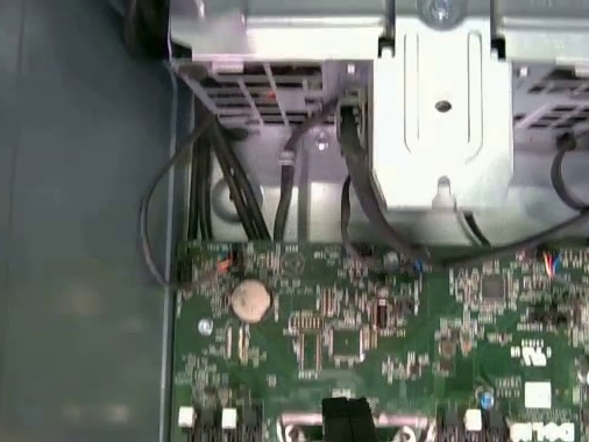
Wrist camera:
**Question:** Estimate depth: the spot at (431,218).
1) 246 mm
2) 155 mm
**Answer:** 1) 246 mm

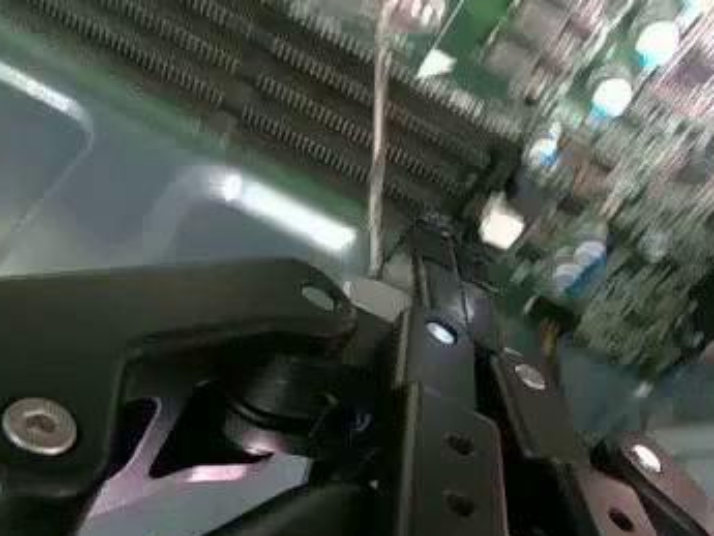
**Question:** Estimate depth: the spot at (332,421).
1) 60 mm
2) 110 mm
**Answer:** 2) 110 mm

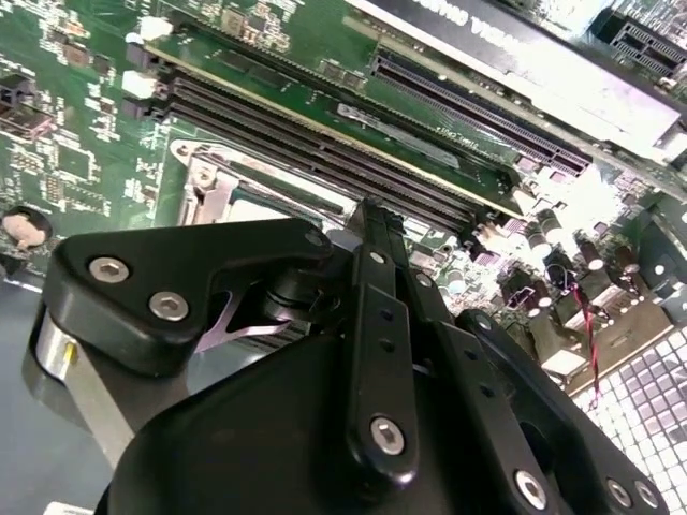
**Question:** Estimate depth: the spot at (580,153).
1) 79 mm
2) 156 mm
**Answer:** 2) 156 mm

